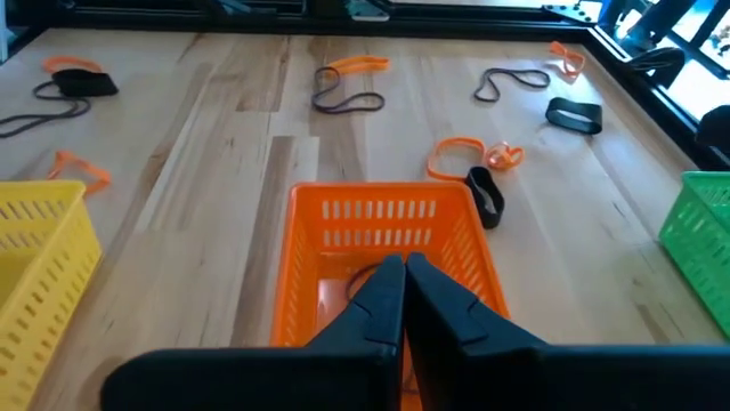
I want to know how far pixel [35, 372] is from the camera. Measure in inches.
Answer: It's roughly 8 inches from the lens.
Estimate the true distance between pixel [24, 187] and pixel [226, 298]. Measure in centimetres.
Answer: They're about 13 centimetres apart.
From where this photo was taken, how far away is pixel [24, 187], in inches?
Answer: It's roughly 9 inches from the lens.
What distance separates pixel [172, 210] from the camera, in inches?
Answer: Roughly 11 inches.
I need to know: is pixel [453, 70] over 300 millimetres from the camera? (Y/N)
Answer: Y
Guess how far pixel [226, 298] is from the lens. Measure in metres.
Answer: Pixel [226, 298] sits about 0.24 metres away.
